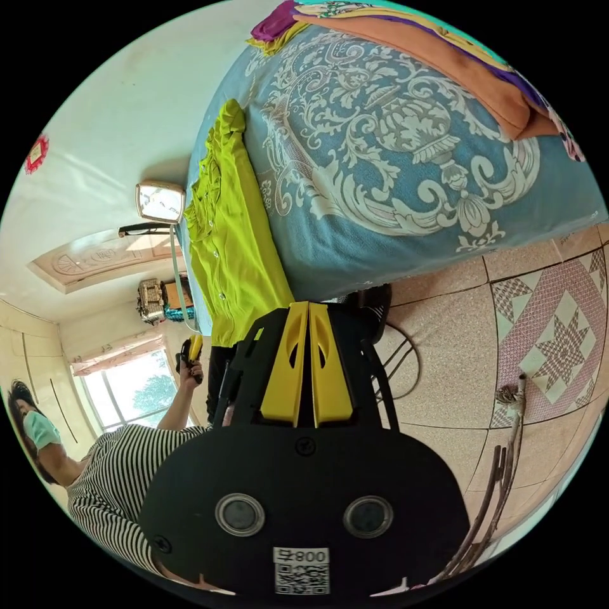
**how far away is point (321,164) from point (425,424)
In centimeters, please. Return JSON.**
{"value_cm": 90.4}

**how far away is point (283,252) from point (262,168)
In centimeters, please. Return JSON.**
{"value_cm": 14.7}

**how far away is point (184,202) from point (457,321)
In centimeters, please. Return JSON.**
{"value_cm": 135.4}

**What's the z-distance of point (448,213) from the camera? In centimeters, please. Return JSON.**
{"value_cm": 8.5}

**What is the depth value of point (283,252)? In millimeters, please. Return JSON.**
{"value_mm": 206}

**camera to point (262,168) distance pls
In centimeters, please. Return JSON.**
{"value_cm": 21.2}

